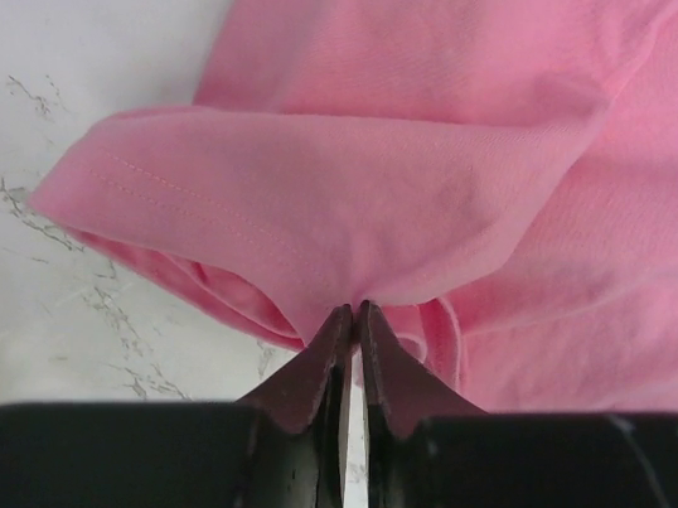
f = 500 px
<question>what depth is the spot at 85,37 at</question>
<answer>about 179 millimetres</answer>
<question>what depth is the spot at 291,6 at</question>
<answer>about 152 millimetres</answer>
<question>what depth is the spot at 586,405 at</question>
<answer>about 196 millimetres</answer>
